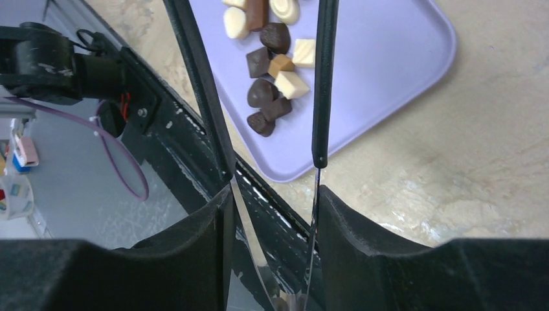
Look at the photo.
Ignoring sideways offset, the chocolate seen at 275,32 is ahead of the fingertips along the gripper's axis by 19.7 cm.
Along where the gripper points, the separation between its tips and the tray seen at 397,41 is 14.7 cm.
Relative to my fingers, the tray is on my right.
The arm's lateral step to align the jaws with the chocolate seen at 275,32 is 0.3 cm left.
